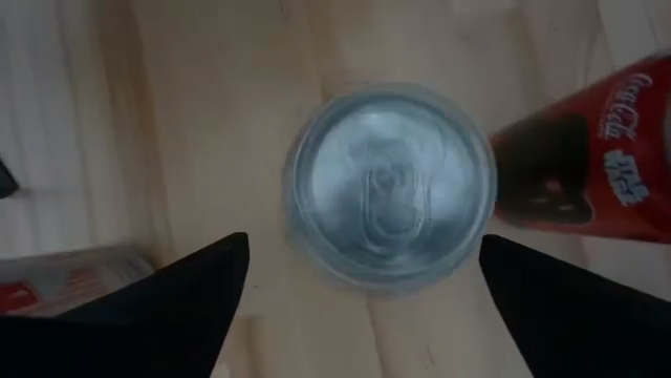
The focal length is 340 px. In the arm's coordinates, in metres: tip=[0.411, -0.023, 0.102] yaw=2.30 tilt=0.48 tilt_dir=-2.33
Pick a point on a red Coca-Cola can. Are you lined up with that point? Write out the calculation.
Red Coca-Cola can: pixel (583, 155)
Spot straight below the gripper: (362, 244)
Offset right in the picture ≈ 0.073 m
Offset up in the picture ≈ 0.032 m
Picture right, in the arm's axes = (cos(yaw), sin(yaw)) = (cos(2.30), sin(2.30)) = (-0.666, 0.746)
Picture up, in the arm's axes = (-sin(yaw), cos(yaw)) = (-0.746, -0.666)
Move = offset right · picture right + offset up · picture up = 0.073 · (-0.666, 0.746) + 0.032 · (-0.746, -0.666) = (-0.072, 0.033) m
New position = tip + move = (0.411, -0.023) + (-0.072, 0.033) = (0.339, 0.010) m
Distance to move = √((-0.072)² + 0.033²) = 0.079 m
Lined up (within 0.02 m)? 0.079 ≥ 0.02, so no
